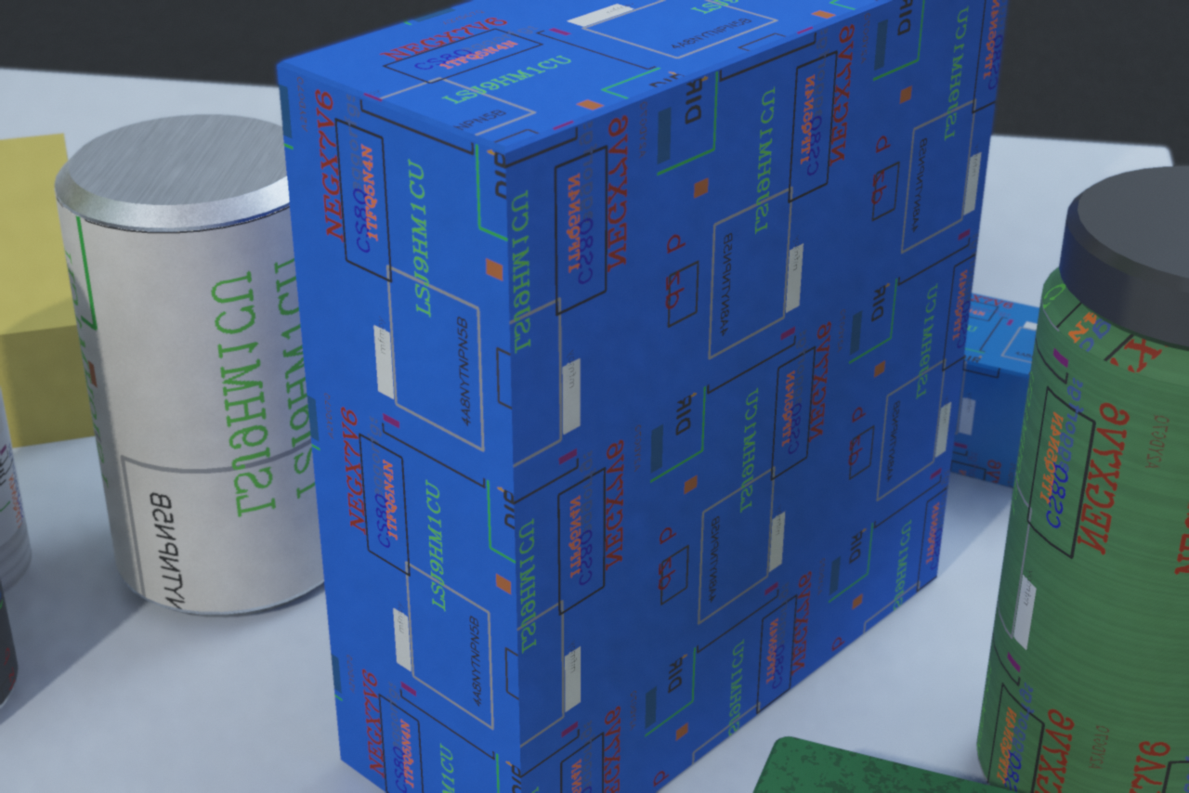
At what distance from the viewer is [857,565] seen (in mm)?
462

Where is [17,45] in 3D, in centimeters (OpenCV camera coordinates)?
(-93.7, -57.0, 290.9)

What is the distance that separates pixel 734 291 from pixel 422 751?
0.417 ft

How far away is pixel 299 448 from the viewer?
46.7 cm

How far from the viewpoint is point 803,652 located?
457 mm

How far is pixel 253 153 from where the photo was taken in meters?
0.451

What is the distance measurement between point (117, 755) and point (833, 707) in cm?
17.8

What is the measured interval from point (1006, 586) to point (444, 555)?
127 millimetres

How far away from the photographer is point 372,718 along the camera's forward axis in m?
0.417

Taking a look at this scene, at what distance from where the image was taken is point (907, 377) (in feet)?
1.462

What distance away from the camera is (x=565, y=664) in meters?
0.379

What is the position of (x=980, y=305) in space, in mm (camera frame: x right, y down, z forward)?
(120, -29, 559)

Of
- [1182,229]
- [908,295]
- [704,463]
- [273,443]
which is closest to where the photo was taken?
[1182,229]

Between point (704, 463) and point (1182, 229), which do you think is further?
point (704, 463)

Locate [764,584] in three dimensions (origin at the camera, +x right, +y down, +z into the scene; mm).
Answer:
(41, 45, 430)

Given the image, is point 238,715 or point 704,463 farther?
point 238,715

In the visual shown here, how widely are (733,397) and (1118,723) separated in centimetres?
10.7

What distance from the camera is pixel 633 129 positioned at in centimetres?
33.2

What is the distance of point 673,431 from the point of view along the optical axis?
0.378 meters

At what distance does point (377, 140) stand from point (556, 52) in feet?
0.138

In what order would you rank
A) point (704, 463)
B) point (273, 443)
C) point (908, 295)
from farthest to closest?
point (273, 443) → point (908, 295) → point (704, 463)

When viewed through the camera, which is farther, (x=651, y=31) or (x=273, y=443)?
(x=273, y=443)

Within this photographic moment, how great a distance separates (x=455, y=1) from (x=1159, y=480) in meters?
2.863
